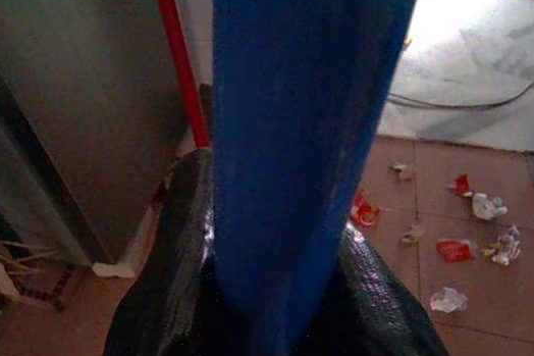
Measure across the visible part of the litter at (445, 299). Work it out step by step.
Actual size ≈ 7.2 cm
Edges: (430, 299), (467, 299)
Size in pixels = 467 − 430 = 37 px
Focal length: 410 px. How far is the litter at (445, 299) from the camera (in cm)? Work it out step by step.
Distance from the camera = focal length × actual size / size in pixels = 410 × 7.2 / 37 = 79.8 cm
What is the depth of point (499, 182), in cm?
107.1
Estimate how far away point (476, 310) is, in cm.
85.2
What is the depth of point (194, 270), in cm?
6.3
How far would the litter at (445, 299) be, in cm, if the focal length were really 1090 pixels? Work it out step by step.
Distance from the camera = focal length × actual size / size in pixels = 1090 × 7.2 / 37 = 212.1 cm
